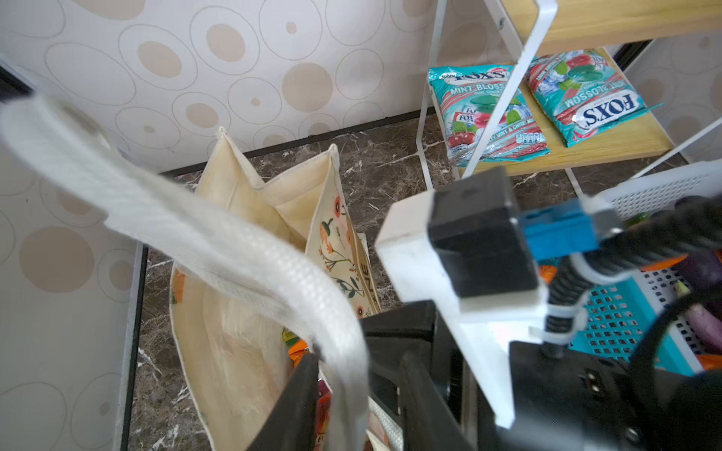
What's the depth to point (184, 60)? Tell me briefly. I'd say 42.8 cm.
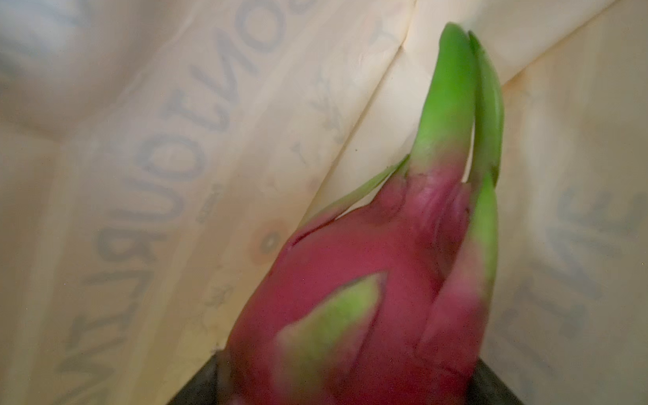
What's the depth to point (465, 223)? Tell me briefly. I'd say 8.2 cm.
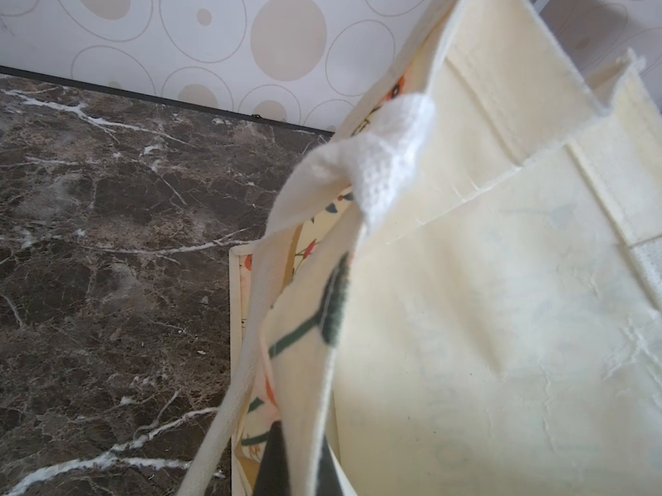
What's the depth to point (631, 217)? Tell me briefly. I'd say 17.9 cm.
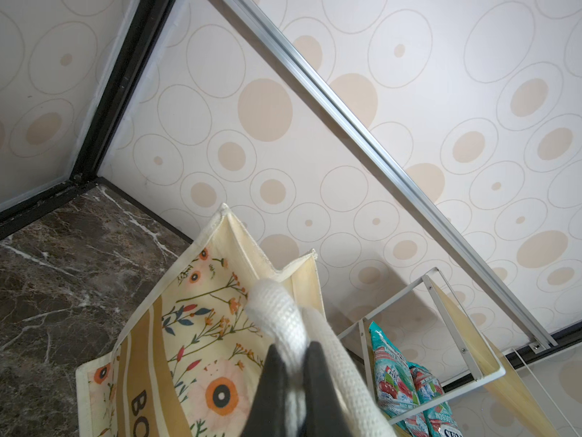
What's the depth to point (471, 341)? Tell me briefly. I'd say 36.3 cm.
